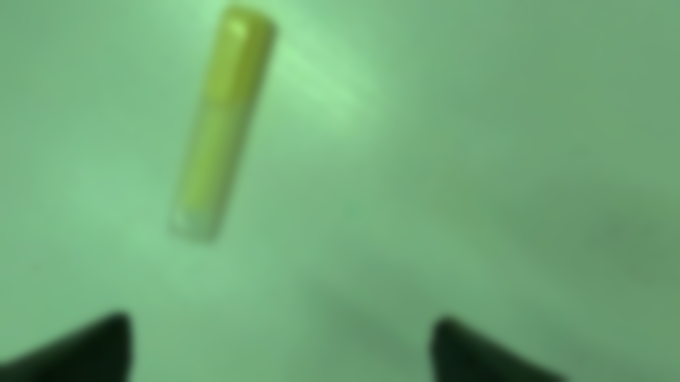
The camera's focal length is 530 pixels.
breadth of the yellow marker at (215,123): 0.022 m
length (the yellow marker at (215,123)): 0.117 m
